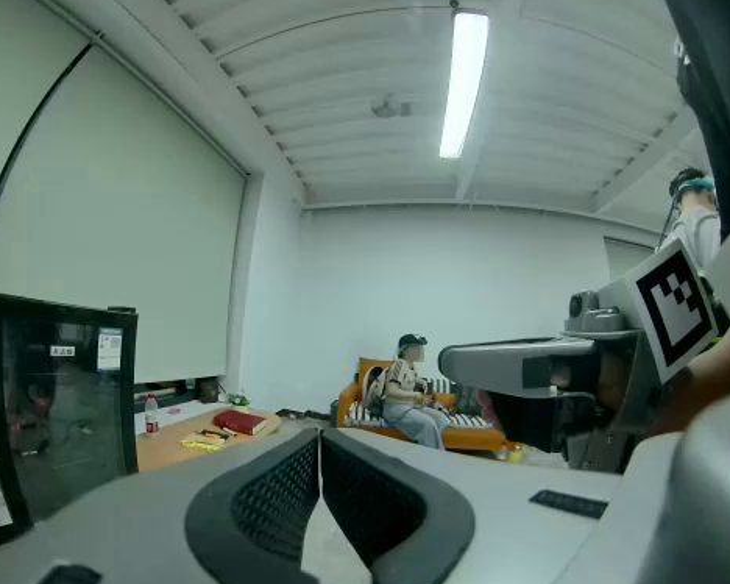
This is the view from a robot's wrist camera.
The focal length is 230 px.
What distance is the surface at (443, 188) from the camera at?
approx. 282.7 centimeters
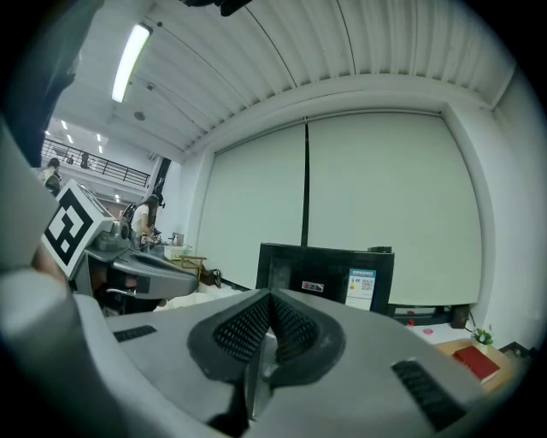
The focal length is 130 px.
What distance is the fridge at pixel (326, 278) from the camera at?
approx. 30.0 centimeters
